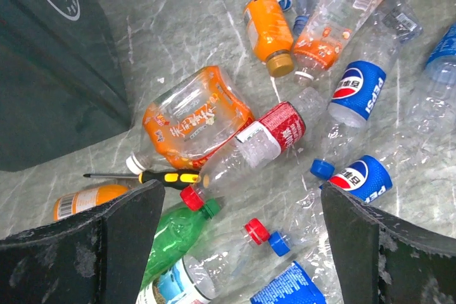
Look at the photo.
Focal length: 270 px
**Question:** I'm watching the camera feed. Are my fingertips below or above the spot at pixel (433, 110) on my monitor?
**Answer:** below

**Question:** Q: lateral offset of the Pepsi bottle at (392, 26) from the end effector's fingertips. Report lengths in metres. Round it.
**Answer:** 0.22 to the right

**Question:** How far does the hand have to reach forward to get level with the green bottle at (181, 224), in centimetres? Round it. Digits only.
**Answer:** 7

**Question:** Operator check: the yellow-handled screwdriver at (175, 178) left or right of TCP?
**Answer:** left

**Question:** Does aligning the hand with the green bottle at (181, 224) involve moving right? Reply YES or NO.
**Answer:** NO

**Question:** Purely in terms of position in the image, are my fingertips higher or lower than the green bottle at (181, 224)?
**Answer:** higher

